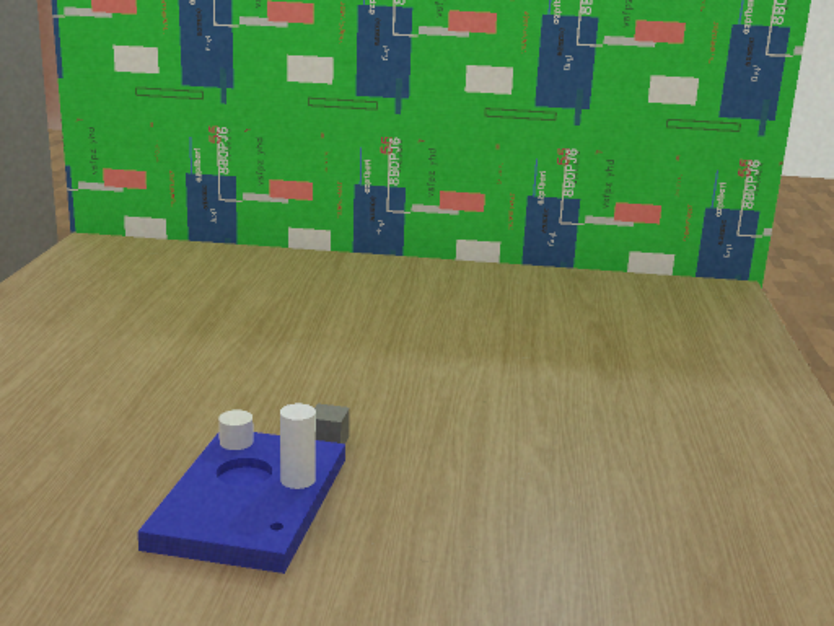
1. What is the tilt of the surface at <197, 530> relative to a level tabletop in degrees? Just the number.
1
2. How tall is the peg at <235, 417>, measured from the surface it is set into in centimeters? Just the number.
2
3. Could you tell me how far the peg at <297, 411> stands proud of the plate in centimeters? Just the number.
5
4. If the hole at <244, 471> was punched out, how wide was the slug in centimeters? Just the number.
4
